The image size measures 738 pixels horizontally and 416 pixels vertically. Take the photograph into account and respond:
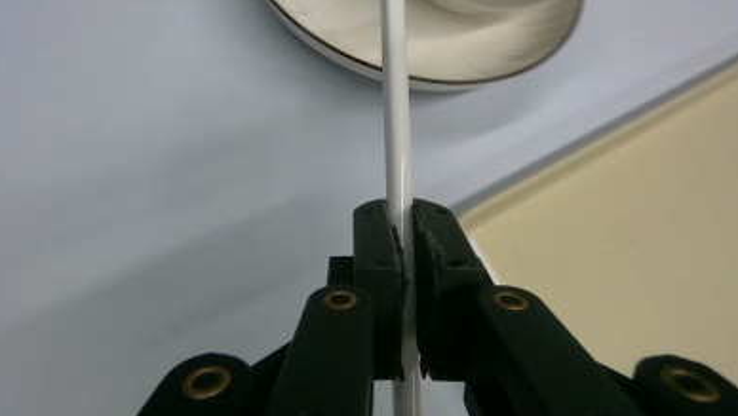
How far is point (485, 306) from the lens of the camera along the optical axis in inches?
2.63

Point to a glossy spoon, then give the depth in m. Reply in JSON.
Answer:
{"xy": [396, 103], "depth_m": 0.103}

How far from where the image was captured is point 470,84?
18.2 centimetres

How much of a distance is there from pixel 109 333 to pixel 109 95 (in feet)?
0.341

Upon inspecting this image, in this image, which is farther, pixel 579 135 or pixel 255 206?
pixel 579 135

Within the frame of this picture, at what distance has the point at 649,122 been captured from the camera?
0.228 m

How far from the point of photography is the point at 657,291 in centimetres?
19.8

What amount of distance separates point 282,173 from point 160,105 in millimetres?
64

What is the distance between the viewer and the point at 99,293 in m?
0.157

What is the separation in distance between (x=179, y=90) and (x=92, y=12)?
6.0cm

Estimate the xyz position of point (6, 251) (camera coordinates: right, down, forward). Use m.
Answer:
(-0.139, 0.017, 0.155)

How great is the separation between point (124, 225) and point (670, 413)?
180mm

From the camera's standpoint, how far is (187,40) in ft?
0.653

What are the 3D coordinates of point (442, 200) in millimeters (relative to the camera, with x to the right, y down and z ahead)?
(35, -4, 197)

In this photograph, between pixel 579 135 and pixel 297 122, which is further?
pixel 579 135

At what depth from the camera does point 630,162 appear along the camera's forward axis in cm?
22.3

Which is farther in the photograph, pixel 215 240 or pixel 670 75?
pixel 670 75

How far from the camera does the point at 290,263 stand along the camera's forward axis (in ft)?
0.572
